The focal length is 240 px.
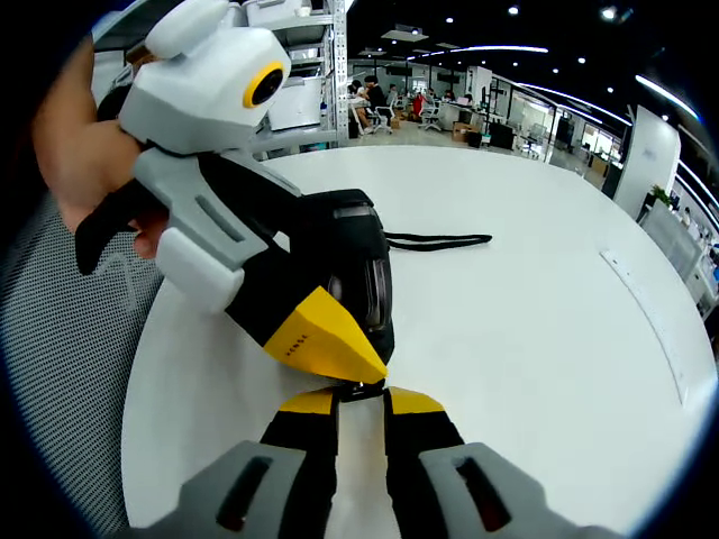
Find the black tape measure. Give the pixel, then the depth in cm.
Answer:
(349,264), 9.4 cm

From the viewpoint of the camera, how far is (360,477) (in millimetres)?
89

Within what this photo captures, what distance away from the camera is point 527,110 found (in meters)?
3.254

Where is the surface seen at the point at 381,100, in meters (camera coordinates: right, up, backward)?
(0.340, 3.385, -3.572)

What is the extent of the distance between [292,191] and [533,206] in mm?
362

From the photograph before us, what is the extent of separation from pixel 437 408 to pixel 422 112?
5.274m

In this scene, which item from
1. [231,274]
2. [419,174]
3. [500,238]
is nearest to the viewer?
[231,274]

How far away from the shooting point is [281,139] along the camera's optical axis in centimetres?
82.7

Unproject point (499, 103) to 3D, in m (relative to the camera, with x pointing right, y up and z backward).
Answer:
(3.062, 3.949, -3.598)

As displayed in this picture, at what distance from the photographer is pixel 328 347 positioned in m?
0.082

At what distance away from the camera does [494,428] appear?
10.1 centimetres

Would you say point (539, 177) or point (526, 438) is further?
point (539, 177)

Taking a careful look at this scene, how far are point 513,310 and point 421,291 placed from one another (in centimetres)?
7.9

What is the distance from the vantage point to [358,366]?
9.0 centimetres

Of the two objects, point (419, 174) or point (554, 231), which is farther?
point (419, 174)

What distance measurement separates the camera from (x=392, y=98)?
396.5cm

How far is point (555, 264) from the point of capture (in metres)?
0.200

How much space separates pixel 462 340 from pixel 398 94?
595.7 centimetres
